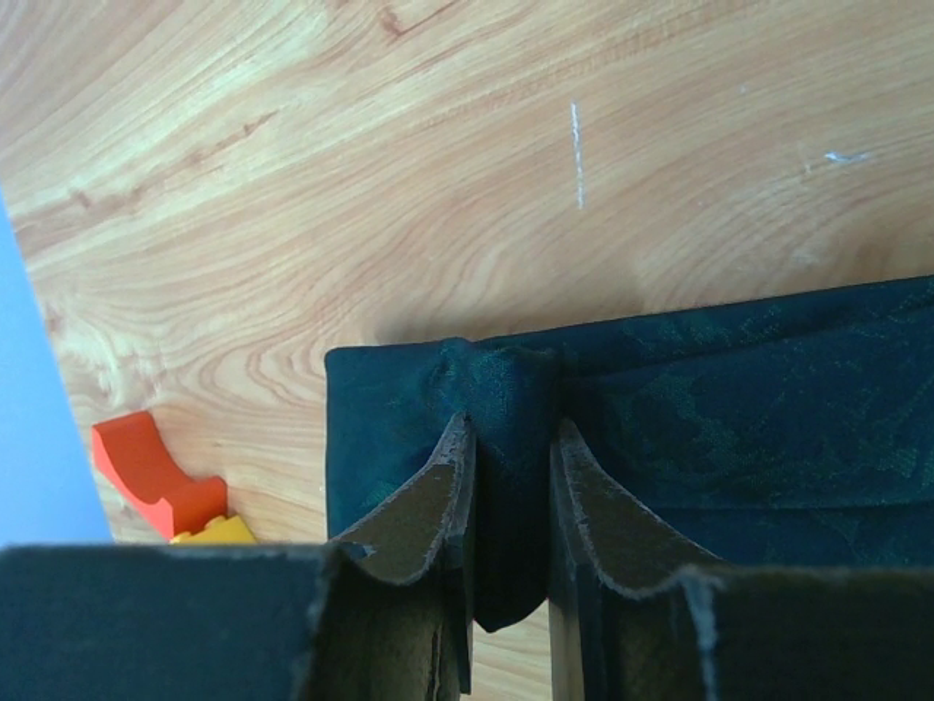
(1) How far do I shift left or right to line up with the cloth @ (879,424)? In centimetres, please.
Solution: right by 6.5 centimetres
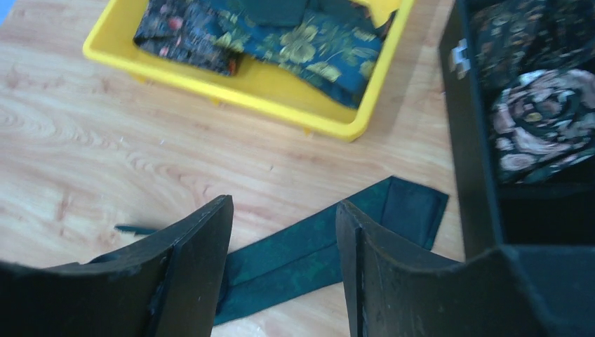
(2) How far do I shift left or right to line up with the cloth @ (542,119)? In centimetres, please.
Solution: right by 19.0 centimetres
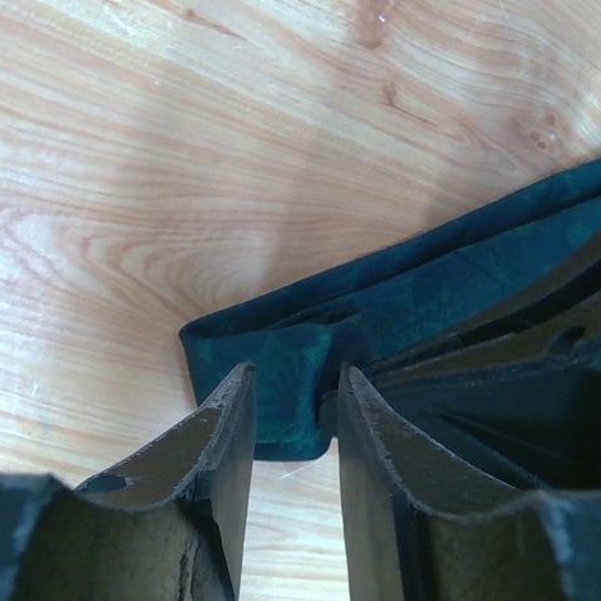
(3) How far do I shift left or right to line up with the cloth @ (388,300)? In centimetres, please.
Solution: right by 3.4 centimetres
